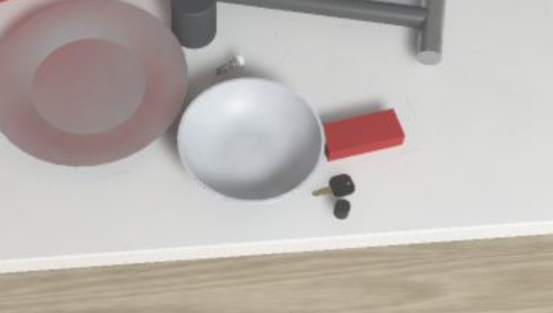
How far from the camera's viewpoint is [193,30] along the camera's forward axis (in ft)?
3.34

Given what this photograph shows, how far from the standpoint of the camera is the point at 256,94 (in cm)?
99.5

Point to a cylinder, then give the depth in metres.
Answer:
[194, 12], 0.995 metres

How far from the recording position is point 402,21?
3.490ft

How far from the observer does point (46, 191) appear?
37.32 inches

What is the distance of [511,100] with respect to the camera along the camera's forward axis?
1.04m

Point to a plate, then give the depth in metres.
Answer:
[87, 82], 1.014 metres

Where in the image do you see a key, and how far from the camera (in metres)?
[338,186], 0.970 metres
